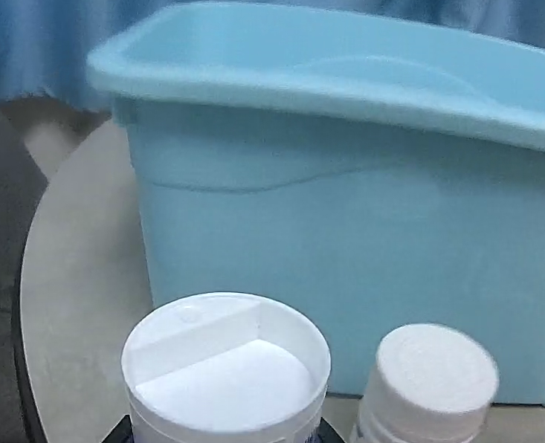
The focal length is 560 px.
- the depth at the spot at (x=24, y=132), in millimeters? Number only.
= 946
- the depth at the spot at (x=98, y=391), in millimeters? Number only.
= 279
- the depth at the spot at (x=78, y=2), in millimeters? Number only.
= 760
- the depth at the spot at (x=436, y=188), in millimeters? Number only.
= 215
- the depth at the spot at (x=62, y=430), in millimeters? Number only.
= 253
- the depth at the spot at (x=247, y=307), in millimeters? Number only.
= 124
